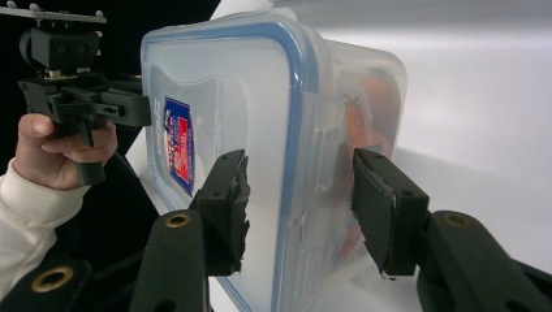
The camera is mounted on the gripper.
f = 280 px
Operator: Which is more close to camera, the spot at pixel <48, 102> or the spot at pixel <301, 224>? Answer in a sentence.
Robot: Between the spot at pixel <48, 102> and the spot at pixel <301, 224>, the lens is nearest to the spot at pixel <301, 224>.
Operator: What's the length of the vector from the spot at pixel <54, 172> to the spot at pixel <48, 102>? Answer in a sentence.
Robot: The spot at pixel <54, 172> and the spot at pixel <48, 102> sit about 103 millimetres from each other.
Operator: Which one is deeper in the image, the spot at pixel <374, 20> or the spot at pixel <535, 200>? Answer in a sentence.
Robot: Of the pair the spot at pixel <535, 200> and the spot at pixel <374, 20>, the one farther out is the spot at pixel <374, 20>.
Operator: Determine the additional camera distance of the spot at pixel <54, 172> over the spot at pixel <264, 237>. Answer in a sentence.
Robot: Along the optical axis, the spot at pixel <54, 172> lies beyond the spot at pixel <264, 237> by 180 millimetres.
